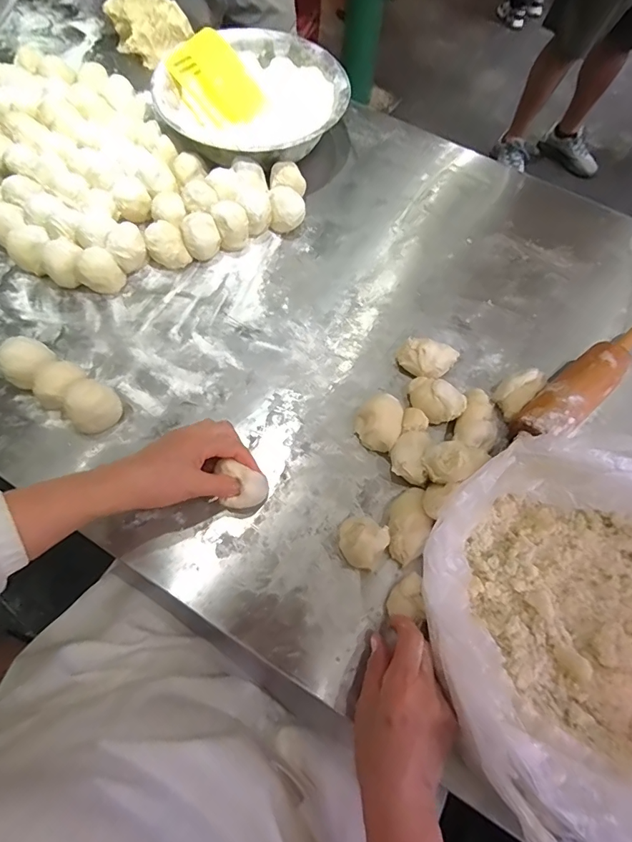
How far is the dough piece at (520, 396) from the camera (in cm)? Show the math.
Edges: (543, 373), (502, 415)
True span ≈ 7.1 cm
Span in the image = sqrt((543 - 502)^2 + (415 - 373)^2) = 59 px
Focal length ≈ 450 px
Depth = focal length * true span / span in the image = 450 * 7.1 / 59 = 54.2 cm
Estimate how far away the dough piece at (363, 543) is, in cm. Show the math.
Edges: (364, 516), (364, 570)
True span ≈ 5.5 cm
Span in the image = 570 - 516 = 54 px
Depth = focal length * true span / span in the image = 450 * 5.5 / 54 = 45.8 cm
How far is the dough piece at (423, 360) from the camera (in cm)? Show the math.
Edges: (396, 357), (459, 357)
True span ≈ 7.7 cm
Span in the image = 459 - 396 = 63 px
Depth = focal length * true span / span in the image = 450 * 7.7 / 63 = 55.0 cm
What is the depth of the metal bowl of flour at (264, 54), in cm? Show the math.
Edges: (151, 97), (351, 97)
True span ≈ 30.3 cm
Span in the image = 351 - 151 = 200 px
Depth = focal length * true span / span in the image = 450 * 30.3 / 200 = 68.2 cm
